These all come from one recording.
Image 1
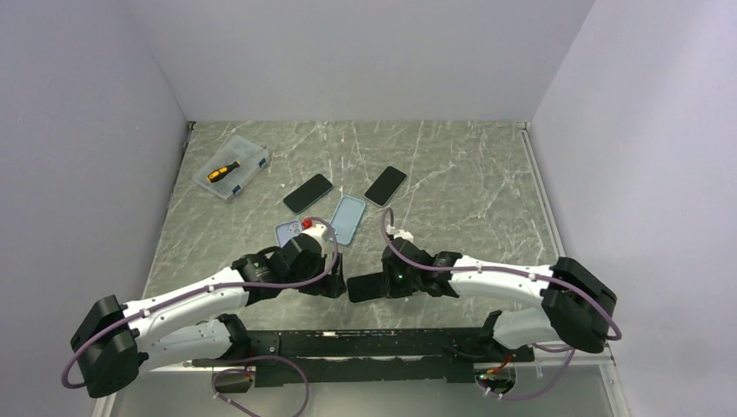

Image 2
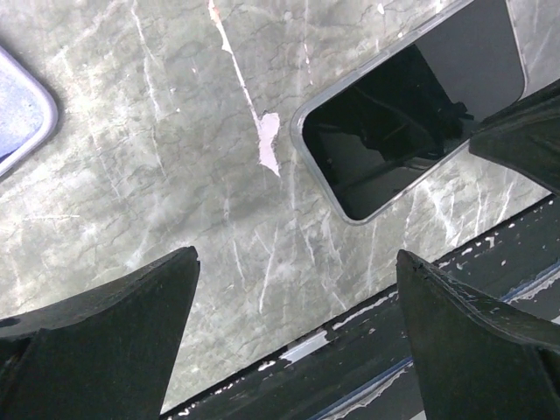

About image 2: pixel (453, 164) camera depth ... 237 millimetres
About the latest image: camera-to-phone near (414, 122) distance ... 216 millimetres
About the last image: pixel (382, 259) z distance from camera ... 241 millimetres
